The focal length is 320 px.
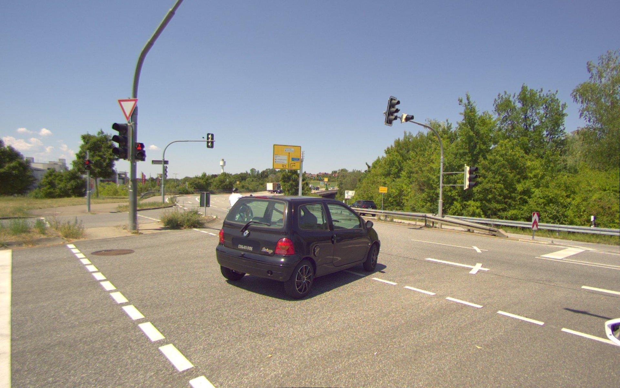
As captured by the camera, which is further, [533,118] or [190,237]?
[533,118]

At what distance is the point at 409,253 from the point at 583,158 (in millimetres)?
27359

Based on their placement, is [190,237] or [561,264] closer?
[561,264]

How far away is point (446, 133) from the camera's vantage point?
38100mm

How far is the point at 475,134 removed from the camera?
26375mm

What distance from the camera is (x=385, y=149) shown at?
142ft

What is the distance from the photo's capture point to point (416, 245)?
991 cm

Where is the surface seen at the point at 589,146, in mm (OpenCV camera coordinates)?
(23705, -4091, 27164)

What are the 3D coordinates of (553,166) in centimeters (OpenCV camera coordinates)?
(1751, -208, 2303)

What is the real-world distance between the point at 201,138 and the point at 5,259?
85.4ft

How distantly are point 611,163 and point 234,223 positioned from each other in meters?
33.1

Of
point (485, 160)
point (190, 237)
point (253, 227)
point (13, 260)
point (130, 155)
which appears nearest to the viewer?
point (253, 227)

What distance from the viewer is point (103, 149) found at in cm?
3789

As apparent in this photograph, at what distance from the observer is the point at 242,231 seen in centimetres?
412

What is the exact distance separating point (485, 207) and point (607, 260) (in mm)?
16013

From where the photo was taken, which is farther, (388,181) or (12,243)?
(388,181)

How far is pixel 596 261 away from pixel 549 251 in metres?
1.50

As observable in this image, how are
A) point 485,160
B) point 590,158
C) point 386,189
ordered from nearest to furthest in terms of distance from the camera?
point 485,160
point 590,158
point 386,189

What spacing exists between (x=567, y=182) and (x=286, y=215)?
22619mm

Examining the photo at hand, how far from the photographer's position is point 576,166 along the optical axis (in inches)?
941

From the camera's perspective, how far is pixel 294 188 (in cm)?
5984

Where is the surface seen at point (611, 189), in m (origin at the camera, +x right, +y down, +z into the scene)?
(18.44, -0.40, 19.62)

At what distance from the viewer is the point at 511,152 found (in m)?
22.2
